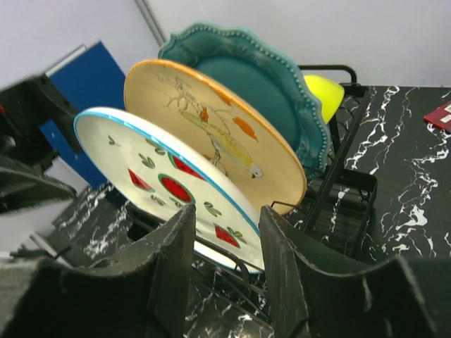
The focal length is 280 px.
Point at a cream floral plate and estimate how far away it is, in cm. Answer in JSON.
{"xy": [166, 93], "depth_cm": 25.0}
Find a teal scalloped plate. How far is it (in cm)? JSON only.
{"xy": [230, 55], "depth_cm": 24.0}
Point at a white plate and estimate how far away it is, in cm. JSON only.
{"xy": [156, 170], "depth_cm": 23.9}
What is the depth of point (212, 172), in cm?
15.8
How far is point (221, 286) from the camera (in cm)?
49.2
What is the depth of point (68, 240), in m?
0.727
